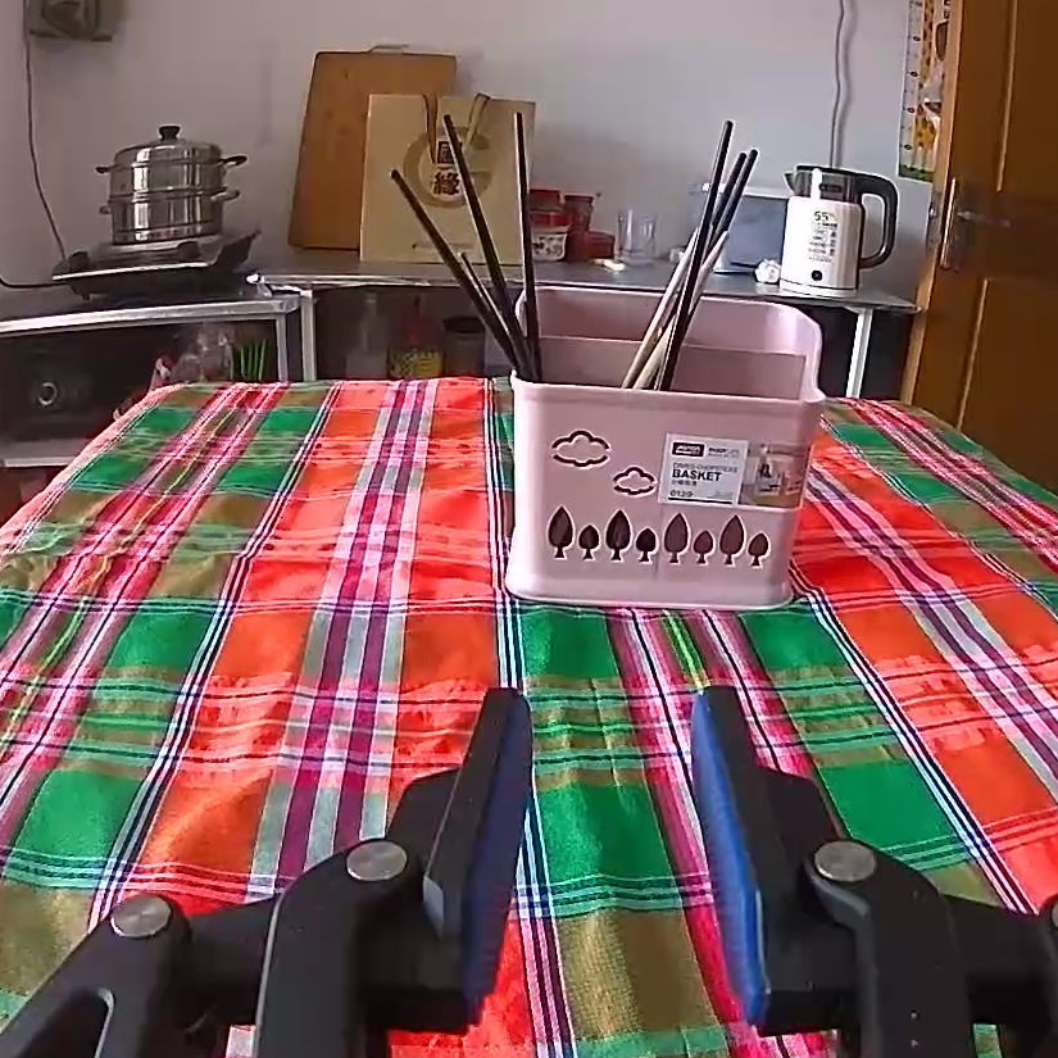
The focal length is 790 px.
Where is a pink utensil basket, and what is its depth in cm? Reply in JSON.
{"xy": [644, 496], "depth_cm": 37.2}
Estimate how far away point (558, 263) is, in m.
1.485
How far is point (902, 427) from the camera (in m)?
0.700
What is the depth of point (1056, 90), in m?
1.298
